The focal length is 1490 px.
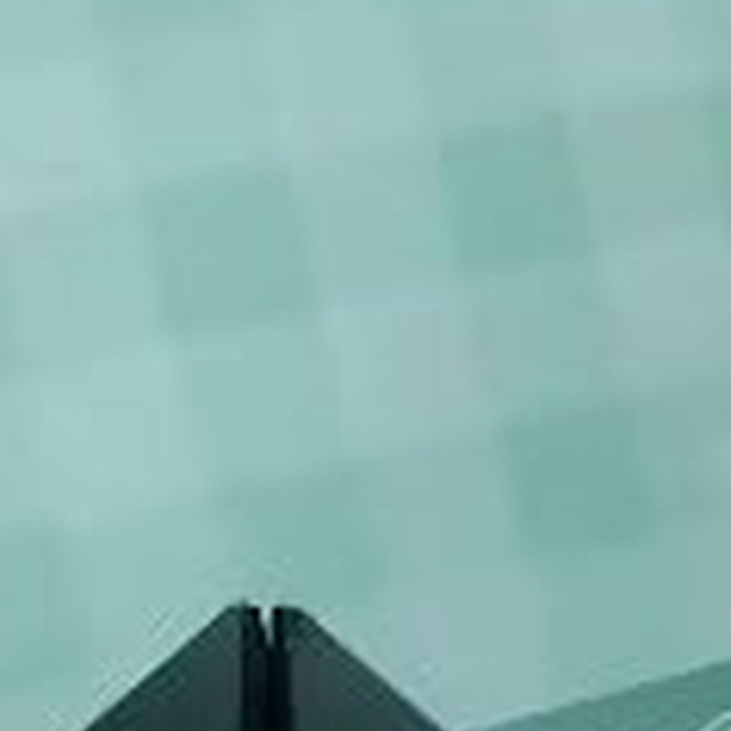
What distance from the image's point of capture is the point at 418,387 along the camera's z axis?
387 millimetres

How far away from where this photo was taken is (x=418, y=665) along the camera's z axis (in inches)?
14.99

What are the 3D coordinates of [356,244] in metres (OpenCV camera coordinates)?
(-0.002, -0.031, 0.385)

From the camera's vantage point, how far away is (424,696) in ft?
1.25

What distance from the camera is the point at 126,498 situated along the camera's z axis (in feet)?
1.20

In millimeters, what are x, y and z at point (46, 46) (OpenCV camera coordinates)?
(-78, -78, 366)

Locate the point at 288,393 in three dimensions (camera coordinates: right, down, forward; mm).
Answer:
(-20, 7, 377)

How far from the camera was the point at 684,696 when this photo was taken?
0.40 meters

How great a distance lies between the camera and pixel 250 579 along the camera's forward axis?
0.37 m

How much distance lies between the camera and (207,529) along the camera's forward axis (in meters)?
0.37

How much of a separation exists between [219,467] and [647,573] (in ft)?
0.39

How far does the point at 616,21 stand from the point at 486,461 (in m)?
0.12

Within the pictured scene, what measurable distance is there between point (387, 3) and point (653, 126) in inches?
3.17

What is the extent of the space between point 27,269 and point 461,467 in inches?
4.78

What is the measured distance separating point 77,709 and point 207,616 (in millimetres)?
39

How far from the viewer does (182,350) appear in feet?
1.22

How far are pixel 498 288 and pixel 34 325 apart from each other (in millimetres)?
121

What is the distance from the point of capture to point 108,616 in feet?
1.19
